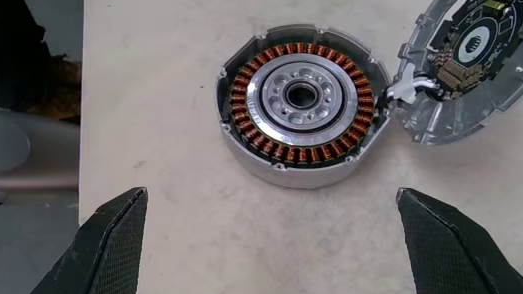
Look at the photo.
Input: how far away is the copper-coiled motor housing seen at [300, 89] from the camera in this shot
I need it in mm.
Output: 214mm
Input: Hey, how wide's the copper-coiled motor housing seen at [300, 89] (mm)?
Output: 83mm
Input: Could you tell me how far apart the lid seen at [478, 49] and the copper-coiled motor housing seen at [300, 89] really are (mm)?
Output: 84mm
